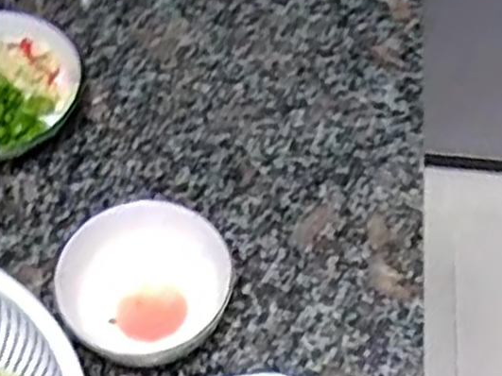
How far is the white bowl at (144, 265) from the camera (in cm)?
57.7
